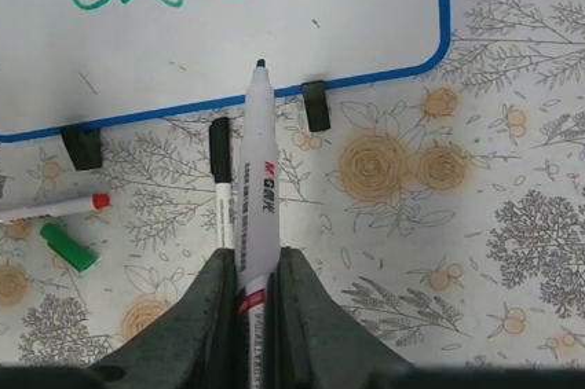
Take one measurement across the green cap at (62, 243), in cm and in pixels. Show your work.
Real size ≈ 4.3 cm
Edge pixels: (41, 227), (90, 265)
Size in the image = √((90 − 41)² + (265 − 227)²) = 62 px
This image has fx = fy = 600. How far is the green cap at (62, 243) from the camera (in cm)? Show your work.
Depth = focal length × real size / size in the image = 600 × 4.3 / 62 = 41.6 cm
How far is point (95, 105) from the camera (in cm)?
36.9
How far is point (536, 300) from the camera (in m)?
0.338
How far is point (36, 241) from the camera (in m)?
0.399
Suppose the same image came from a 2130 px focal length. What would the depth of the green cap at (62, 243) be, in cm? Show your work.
Depth = focal length × real size / size in the image = 2130 × 4.3 / 62 = 147.7 cm
